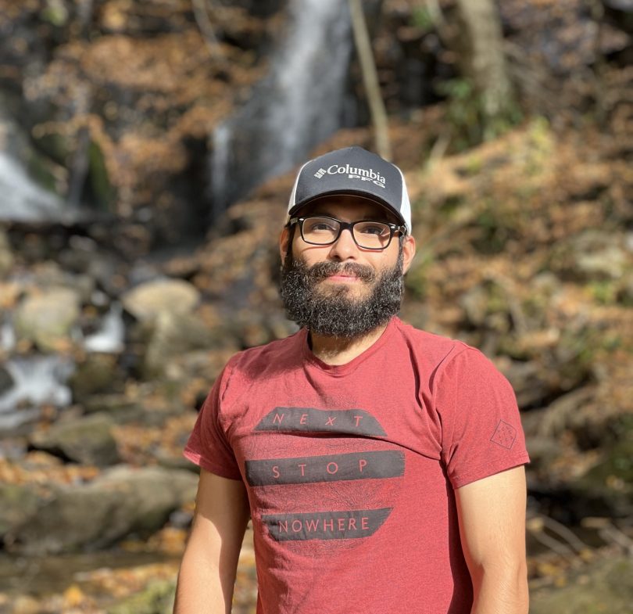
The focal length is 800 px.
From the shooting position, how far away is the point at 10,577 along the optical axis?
6.51 meters

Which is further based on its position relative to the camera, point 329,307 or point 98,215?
point 98,215

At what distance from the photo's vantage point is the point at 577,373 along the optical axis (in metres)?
9.24

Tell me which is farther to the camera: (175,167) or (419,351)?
(175,167)

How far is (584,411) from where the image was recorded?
8.55m

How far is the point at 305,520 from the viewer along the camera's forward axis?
6.24 feet

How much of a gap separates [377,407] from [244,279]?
570 inches

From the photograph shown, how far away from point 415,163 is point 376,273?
13.7 meters

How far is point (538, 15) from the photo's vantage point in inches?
633

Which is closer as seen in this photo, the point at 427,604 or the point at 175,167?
the point at 427,604

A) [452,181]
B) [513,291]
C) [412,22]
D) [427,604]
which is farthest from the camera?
[412,22]

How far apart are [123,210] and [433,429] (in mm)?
18709

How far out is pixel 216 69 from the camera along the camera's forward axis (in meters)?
20.4

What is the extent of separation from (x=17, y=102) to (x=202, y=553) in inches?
736

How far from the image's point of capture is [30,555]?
7.08 meters

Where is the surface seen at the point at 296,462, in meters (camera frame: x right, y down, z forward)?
(-0.05, 0.38, 1.93)

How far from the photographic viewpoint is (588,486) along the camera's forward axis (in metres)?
7.30

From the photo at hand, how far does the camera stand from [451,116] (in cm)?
1434

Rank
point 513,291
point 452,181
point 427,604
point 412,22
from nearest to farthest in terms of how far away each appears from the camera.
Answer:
point 427,604
point 513,291
point 452,181
point 412,22

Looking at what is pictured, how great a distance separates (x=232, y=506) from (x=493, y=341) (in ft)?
29.0

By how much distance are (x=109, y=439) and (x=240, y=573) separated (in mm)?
4099

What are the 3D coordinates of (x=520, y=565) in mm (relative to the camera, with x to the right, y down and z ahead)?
(469, 591, 1823)

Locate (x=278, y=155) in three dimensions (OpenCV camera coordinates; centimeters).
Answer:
(-91, -364, 1906)
